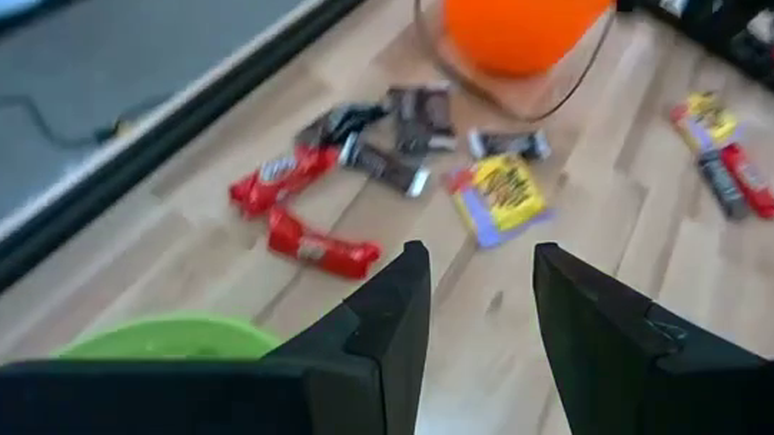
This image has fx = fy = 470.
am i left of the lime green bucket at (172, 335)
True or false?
false
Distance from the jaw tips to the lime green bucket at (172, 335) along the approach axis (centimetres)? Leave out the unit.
8.7
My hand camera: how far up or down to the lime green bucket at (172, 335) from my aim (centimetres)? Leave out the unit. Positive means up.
-9.0
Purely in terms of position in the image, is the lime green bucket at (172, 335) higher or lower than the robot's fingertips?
lower
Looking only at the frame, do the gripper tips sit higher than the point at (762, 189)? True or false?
false
